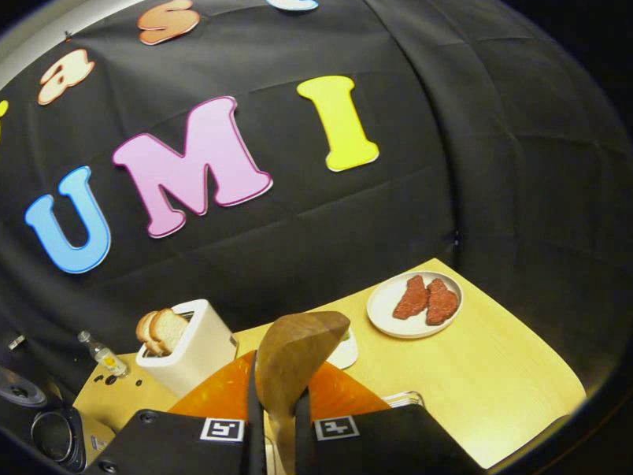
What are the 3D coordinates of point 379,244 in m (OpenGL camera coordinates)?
(0.201, -0.025, -0.780)

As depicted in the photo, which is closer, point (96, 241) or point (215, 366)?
point (215, 366)

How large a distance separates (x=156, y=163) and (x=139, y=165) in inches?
1.85

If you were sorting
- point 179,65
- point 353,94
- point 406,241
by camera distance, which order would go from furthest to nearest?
point 406,241 > point 353,94 > point 179,65

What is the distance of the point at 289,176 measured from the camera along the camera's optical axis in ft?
2.090

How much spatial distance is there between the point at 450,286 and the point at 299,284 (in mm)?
420

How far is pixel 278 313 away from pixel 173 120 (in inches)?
27.10

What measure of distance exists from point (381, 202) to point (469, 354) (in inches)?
21.28

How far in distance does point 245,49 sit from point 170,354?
34.55 inches

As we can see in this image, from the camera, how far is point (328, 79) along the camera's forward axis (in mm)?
606

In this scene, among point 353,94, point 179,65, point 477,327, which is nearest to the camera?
point 477,327

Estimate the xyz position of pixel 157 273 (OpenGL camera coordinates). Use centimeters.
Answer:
(-42.7, -11.4, -58.4)

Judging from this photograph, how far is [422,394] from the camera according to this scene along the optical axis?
30.1cm

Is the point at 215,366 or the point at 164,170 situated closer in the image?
the point at 215,366

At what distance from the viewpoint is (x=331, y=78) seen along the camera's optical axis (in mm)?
607

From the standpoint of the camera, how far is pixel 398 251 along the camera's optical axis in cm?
81.3

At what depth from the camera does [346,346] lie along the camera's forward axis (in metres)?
0.456

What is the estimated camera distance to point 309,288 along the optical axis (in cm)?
73.8

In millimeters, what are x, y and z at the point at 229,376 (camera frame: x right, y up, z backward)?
(-37, -72, -94)

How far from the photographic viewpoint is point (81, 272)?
1.616 feet

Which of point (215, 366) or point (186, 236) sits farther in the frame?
point (186, 236)

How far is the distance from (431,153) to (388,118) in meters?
0.209

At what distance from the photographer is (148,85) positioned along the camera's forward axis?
443 millimetres
